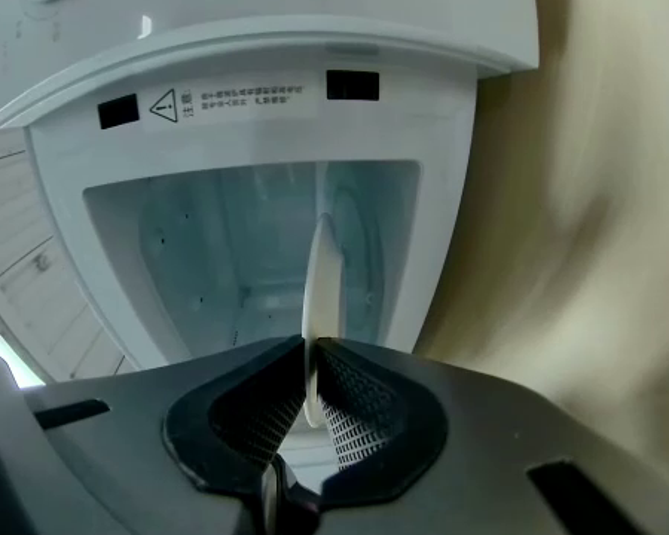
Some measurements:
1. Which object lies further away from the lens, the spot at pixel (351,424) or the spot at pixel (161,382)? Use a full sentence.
Given the spot at pixel (351,424) and the spot at pixel (161,382), the farther one from the lens is the spot at pixel (351,424).
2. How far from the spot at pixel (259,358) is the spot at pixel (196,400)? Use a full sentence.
The spot at pixel (196,400) and the spot at pixel (259,358) sit about 3.2 cm from each other.
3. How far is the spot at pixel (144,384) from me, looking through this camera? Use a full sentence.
Relative to the camera, the spot at pixel (144,384) sits at a depth of 5.5 cm.
